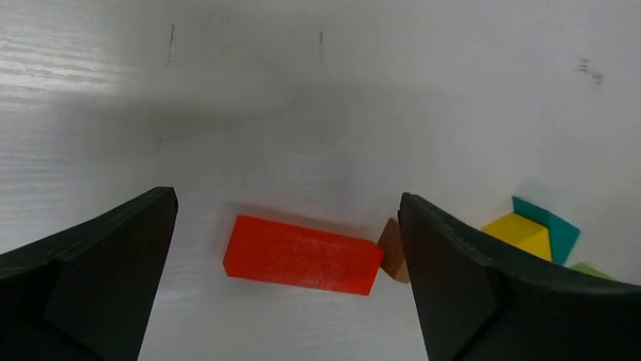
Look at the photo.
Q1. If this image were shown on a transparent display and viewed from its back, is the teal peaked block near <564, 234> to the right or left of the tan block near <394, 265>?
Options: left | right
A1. left

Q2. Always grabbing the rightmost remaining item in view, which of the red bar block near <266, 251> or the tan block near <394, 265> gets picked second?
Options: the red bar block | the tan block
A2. the red bar block

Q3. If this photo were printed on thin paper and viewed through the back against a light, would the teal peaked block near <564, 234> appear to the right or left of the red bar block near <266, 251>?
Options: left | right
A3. left

